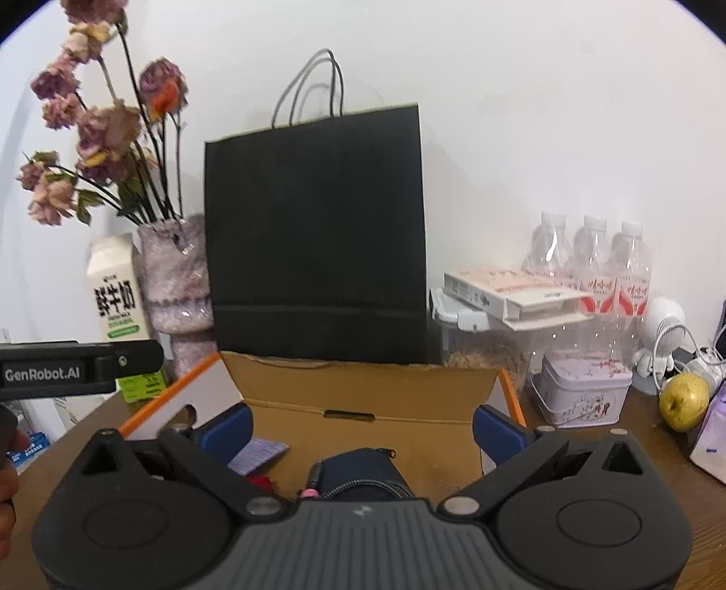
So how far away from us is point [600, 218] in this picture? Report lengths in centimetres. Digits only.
33.4
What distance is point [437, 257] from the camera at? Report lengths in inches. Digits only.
16.7
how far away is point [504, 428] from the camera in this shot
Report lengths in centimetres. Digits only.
10.3
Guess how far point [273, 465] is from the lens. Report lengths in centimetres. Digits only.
30.8
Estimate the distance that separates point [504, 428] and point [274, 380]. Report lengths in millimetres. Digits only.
324
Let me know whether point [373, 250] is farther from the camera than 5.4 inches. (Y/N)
Y
